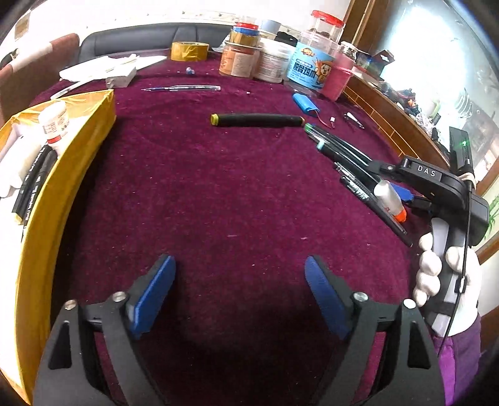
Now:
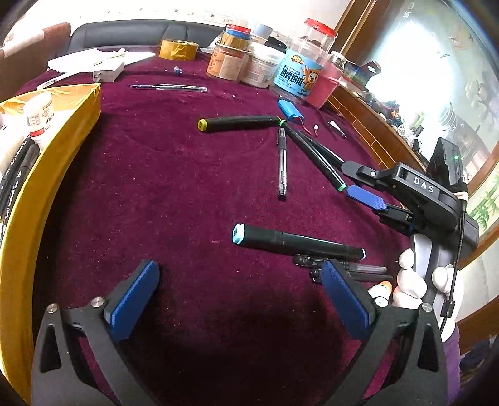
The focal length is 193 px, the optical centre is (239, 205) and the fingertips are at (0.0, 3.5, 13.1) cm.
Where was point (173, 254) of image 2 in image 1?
[189, 249]
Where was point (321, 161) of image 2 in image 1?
[338, 154]
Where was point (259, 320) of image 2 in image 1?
[273, 315]
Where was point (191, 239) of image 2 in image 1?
[207, 234]
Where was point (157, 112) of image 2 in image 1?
[172, 113]
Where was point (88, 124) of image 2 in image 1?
[103, 129]
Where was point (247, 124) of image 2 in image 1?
[262, 120]
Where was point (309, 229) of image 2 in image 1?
[327, 222]
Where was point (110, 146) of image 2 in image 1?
[126, 147]
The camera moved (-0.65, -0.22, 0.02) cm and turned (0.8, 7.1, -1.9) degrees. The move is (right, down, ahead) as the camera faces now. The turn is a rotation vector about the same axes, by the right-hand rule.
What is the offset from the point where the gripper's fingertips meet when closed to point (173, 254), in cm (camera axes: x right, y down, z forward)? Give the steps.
Match in image 1: (189, 249)
Lens distortion: too large to triangulate
Estimated depth ≈ 11.9 cm
Right of the camera ≈ -4.4 cm
Down from the camera ≈ 3.2 cm
From the fingertips = (right, down, depth) - fingertips = (-4.4, 3.2, 11.9) - (0.0, 3.5, 13.1) = (-4.4, -0.3, -1.2) cm
Would closing now pinch that exact spot? maybe
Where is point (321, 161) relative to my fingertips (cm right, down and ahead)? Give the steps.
Match in image 1: (338, 154)
Lens distortion: too large to triangulate
Estimated depth ≈ 25.0 cm
Right of the camera ≈ 11.5 cm
Down from the camera ≈ -6.2 cm
From the fingertips = (right, down, depth) - fingertips = (11.5, -6.2, 25.0) - (0.0, 3.5, 13.1) = (11.5, -9.7, 11.9) cm
Would closing now pinch that exact spot? no
